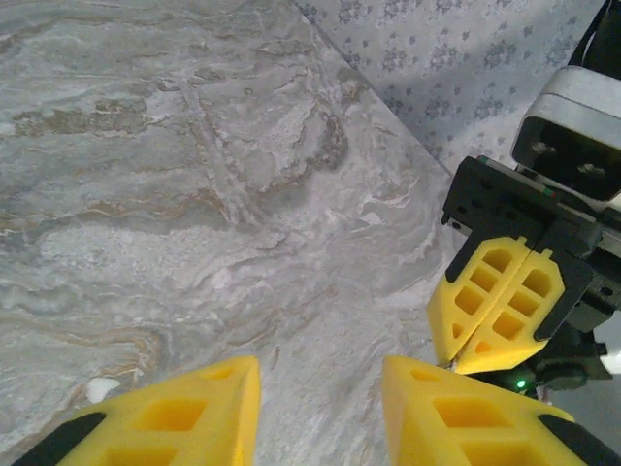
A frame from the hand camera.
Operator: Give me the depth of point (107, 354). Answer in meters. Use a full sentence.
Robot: In camera coordinates, point (107, 354) has a depth of 0.296 meters.
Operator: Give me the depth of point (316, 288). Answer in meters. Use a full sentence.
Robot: In camera coordinates, point (316, 288) has a depth of 0.426 meters.
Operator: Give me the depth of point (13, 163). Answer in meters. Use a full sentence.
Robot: In camera coordinates, point (13, 163) has a depth of 0.316 meters.
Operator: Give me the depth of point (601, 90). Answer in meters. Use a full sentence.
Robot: In camera coordinates, point (601, 90) has a depth of 0.128 meters.
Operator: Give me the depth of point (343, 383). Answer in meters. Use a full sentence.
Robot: In camera coordinates, point (343, 383) has a depth of 0.395 meters.
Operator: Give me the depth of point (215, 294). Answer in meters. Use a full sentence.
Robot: In camera coordinates, point (215, 294) has a depth of 0.362 meters.
